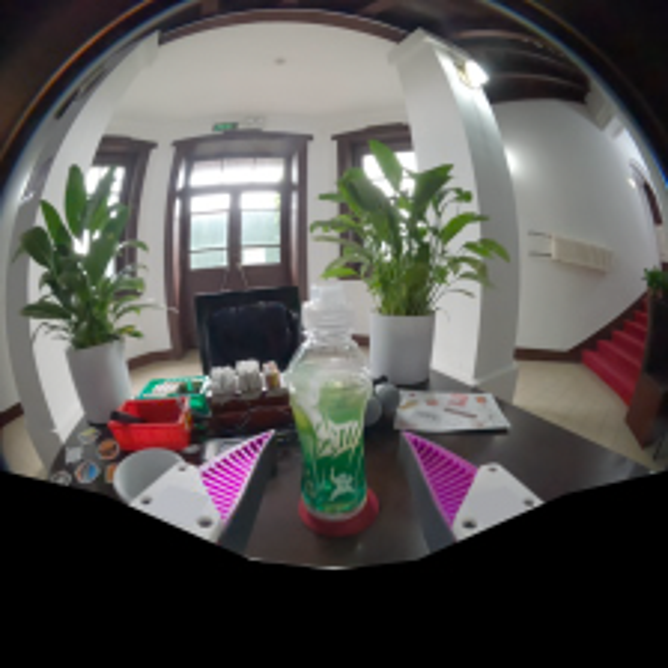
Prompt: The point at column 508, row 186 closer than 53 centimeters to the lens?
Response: No

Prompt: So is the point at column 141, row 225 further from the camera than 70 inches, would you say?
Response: Yes

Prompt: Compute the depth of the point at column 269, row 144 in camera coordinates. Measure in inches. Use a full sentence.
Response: The range from the camera to the point at column 269, row 144 is 110.2 inches.

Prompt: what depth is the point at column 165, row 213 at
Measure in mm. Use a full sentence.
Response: The range from the camera to the point at column 165, row 213 is 2509 millimeters.

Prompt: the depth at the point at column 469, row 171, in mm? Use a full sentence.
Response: The camera is separated from the point at column 469, row 171 by 957 millimeters.

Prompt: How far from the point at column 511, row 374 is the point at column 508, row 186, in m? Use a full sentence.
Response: The segment joining the point at column 508, row 186 and the point at column 511, row 374 has a length of 1.093 meters.

